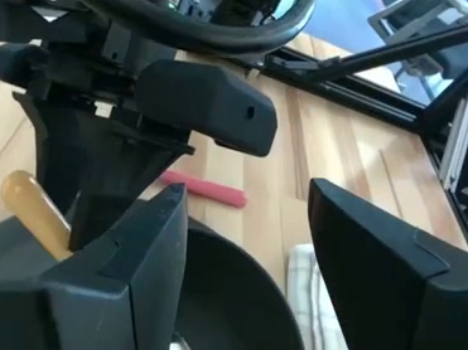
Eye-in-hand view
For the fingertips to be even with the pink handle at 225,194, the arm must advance 11 inches.
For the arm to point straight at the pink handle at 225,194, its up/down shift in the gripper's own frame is 6 inches down.
